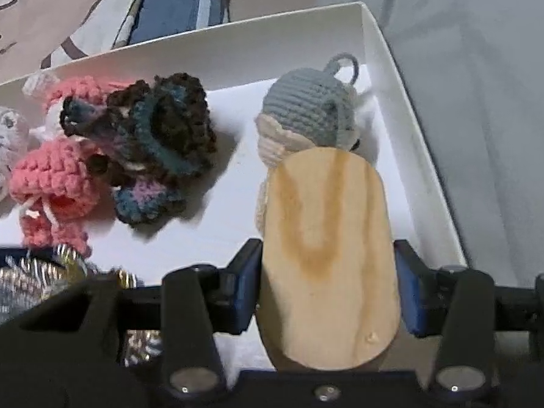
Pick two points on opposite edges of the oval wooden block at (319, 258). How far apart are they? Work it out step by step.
Real span ≈ 3.6 cm
Edges: (263, 254), (394, 264)
Span in the image = √((394 - 263)² + (264 - 254)²) = 131 px
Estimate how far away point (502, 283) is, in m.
0.16
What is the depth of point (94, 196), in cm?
23.4
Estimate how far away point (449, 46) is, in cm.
23.1
